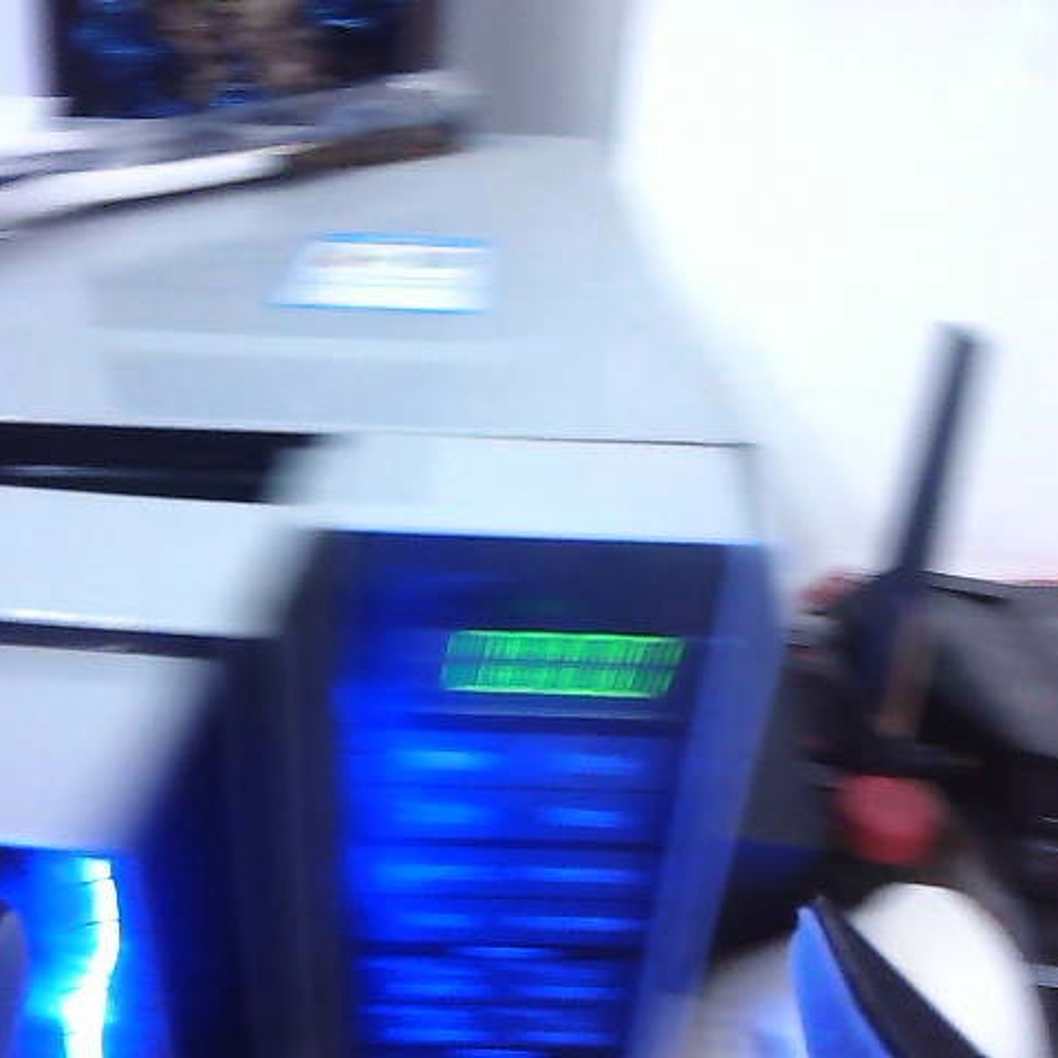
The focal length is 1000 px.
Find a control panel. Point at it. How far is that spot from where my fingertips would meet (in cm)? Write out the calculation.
Where the fingertips would meet: pixel (410, 916), depth ≈ 9.6 cm
Control panel: pixel (563, 664), depth ≈ 18.1 cm
Forward = object depth − fingertip depth = 18.1 − 9.6 = 8.5 cm
Right of the fingertips ≈ 2.0 cm
Down from the fingertips ≈ -1.2 cm
Distance = √(forward² + right² + down²) = √(8.5² + 2.0² + (-1.2)²) = 8.8 cm
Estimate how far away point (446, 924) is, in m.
0.22
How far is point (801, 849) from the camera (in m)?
0.34
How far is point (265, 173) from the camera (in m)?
0.35
